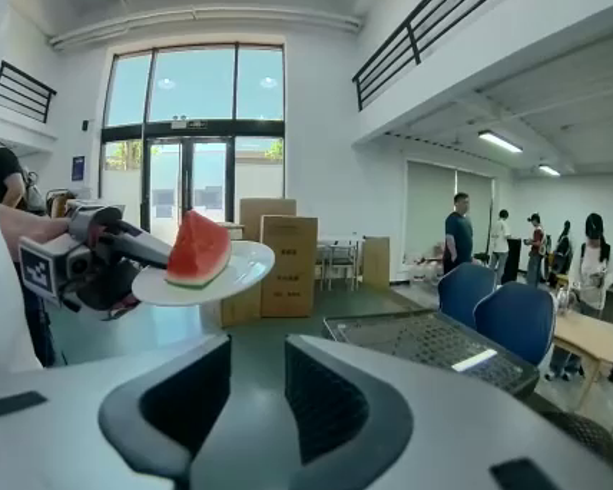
Q1. How much greater is the camera distance to point (196, 106) than to the watermelon at (199, 250)? Reply in plain English.
A1. About 2.99 metres further away.

Q2. Which one's further back, point (86, 211) or point (196, 121)? Reply in plain English.
A2. Point (196, 121) is further away.

Q3. Camera-to-point (378, 136) range? Reply in plain English.
A3. 3.93 metres from the camera.

Q4. Depth of point (131, 55) from the viewer? Reply in plain English.
A4. The camera is 2.56 metres from point (131, 55).

Q5. In three-dimensional space, how far apart are the watermelon at (199, 250) and point (378, 136)? Reply in plain English.
A5. That's roughly 4.54 metres.

